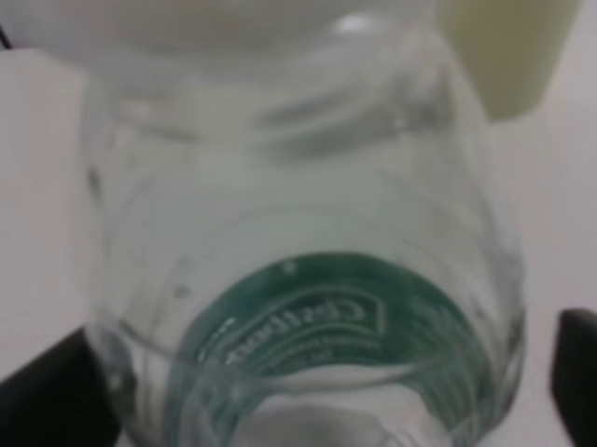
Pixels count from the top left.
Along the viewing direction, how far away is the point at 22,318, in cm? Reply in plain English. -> The range from the camera to the point at 22,318 is 18.5 cm.
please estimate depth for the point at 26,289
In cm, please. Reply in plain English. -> The point at 26,289 is at a depth of 19.3 cm.
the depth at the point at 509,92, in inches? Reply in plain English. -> Measured from the camera, the point at 509,92 is 10.8 in away.
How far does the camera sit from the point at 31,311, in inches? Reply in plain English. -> The estimated depth of the point at 31,311 from the camera is 7.3 in.
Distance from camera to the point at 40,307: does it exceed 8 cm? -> yep
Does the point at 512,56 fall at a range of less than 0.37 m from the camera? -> yep
